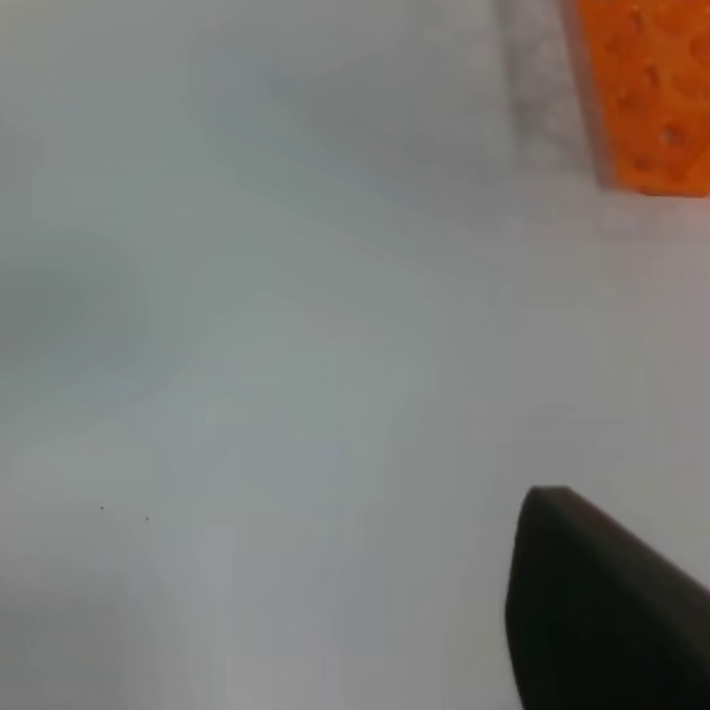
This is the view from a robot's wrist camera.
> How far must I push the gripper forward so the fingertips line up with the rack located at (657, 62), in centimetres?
33.1 cm.
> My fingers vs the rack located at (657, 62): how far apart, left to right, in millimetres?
183 mm right.
